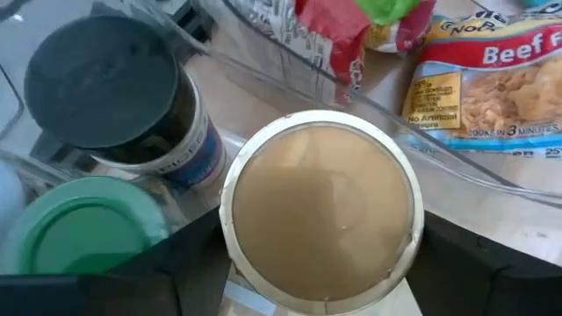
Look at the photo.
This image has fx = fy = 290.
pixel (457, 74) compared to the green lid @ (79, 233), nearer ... the green lid @ (79, 233)
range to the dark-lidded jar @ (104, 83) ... 8.2 cm
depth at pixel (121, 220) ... 8.1 cm
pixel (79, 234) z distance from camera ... 8.1 cm
